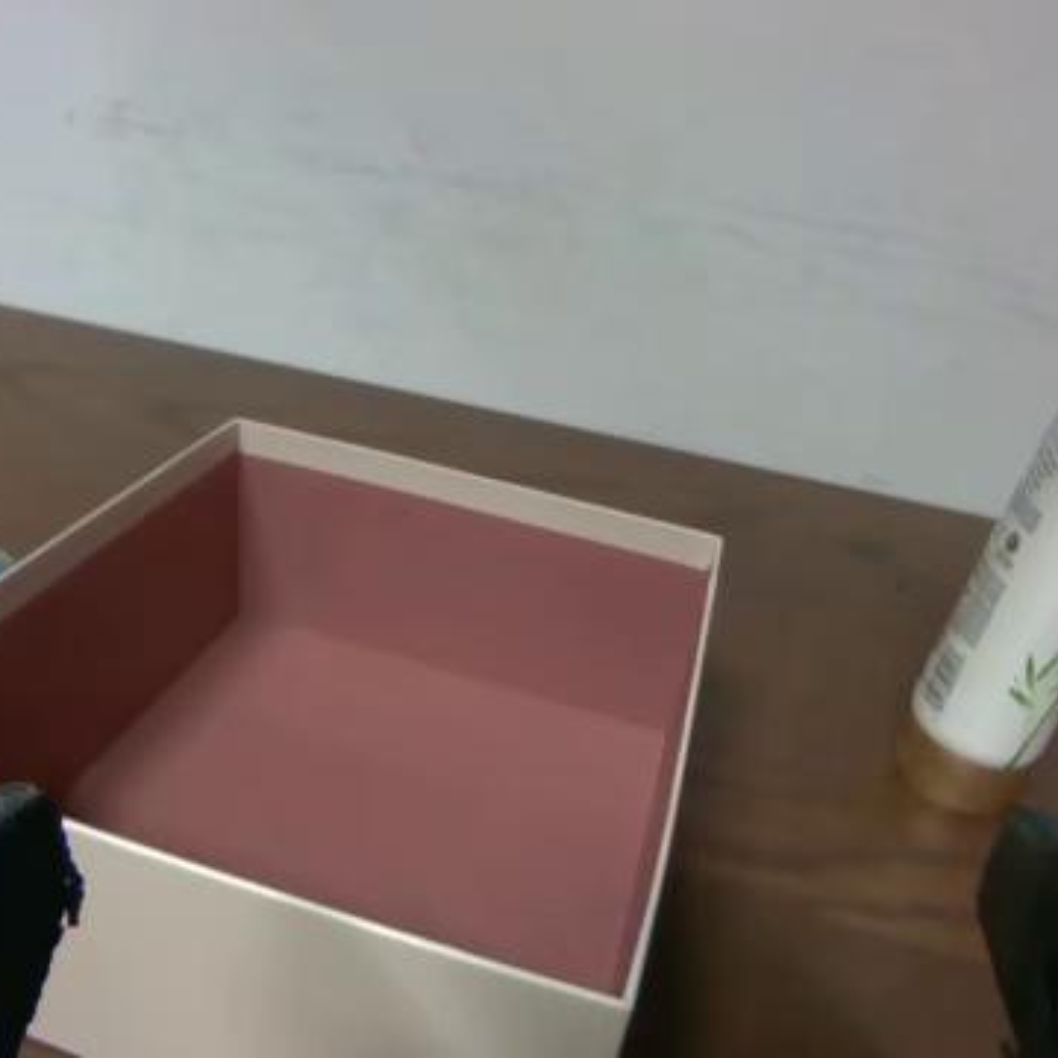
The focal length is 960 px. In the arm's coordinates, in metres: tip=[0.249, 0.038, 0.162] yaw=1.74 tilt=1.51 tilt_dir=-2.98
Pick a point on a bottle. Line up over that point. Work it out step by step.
Bottle: at (1006, 662)
Spot straight below the gripper: below the picture
Offset right in the picture: about 0.177 m
Offset up in the picture: about 0.199 m
Picture right, in the arm's axes = (cos(yaw), sin(yaw)) = (cos(1.74), sin(1.74)) = (-0.168, 0.986)
Picture up, in the arm's axes = (-sin(yaw), cos(yaw)) = (-0.986, -0.168)
Move = offset right * picture right + offset up * picture up = 0.177 * (-0.168, 0.986) + 0.199 * (-0.986, -0.168) = (-0.226, 0.141) m
Goal = tip + move = (0.249, 0.038) + (-0.226, 0.141) = (0.023, 0.179) m
Distance to move = sqrt((-0.226)^2 + 0.141^2) = 0.266 m
Lined up before moving (within 0.02 m)? 0.266 >= 0.02, so no
